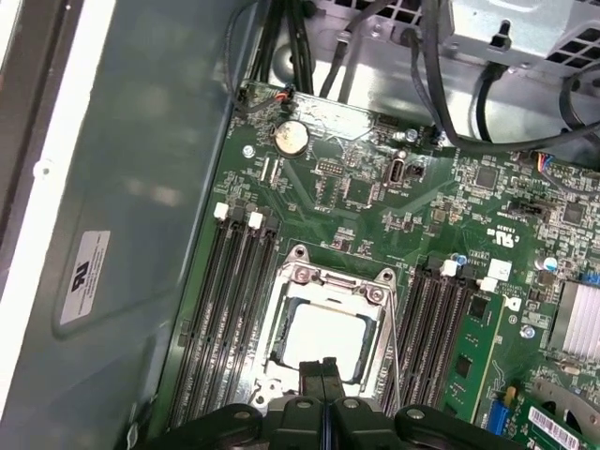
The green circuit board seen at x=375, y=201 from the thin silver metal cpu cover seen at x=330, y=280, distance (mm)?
56 mm.
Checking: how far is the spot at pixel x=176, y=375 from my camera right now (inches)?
8.9 in.
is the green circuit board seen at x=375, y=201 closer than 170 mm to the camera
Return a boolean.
False
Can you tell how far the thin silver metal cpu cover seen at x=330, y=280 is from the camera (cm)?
22.2 cm.
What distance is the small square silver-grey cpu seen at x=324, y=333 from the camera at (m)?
0.220 m.
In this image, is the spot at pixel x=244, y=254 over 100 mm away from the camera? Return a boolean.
True
